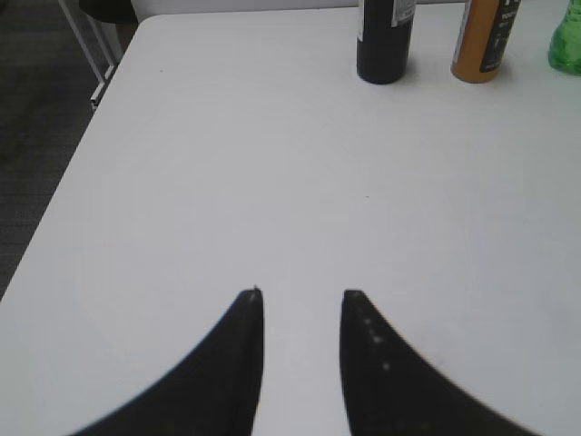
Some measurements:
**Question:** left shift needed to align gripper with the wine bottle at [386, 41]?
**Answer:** no

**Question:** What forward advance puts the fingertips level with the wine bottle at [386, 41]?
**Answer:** 416 mm.

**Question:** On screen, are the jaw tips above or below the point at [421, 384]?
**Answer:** Above.

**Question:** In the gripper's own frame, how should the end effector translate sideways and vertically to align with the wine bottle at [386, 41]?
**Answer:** Right: 97 mm, up: 65 mm.

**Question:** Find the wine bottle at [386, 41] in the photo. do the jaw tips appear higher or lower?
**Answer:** Lower.

